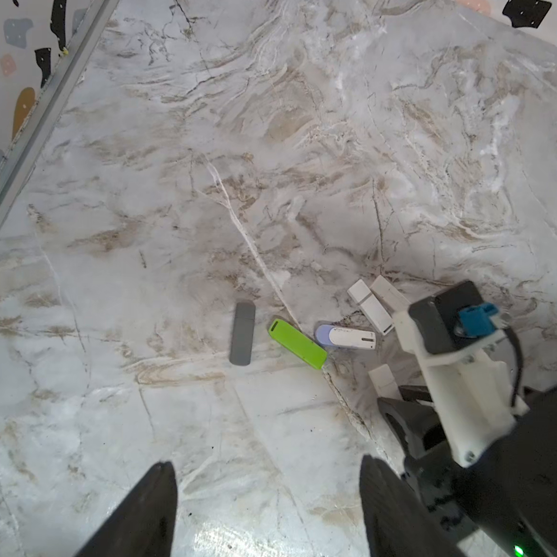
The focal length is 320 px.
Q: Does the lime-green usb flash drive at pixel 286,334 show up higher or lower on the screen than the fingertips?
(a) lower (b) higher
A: b
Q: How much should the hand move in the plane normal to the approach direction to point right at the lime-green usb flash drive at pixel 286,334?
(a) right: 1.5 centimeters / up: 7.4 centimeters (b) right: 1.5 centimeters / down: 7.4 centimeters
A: b
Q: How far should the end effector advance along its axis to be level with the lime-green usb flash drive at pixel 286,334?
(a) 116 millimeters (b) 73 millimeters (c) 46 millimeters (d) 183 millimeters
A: d
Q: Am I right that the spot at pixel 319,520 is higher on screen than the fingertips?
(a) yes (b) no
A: b
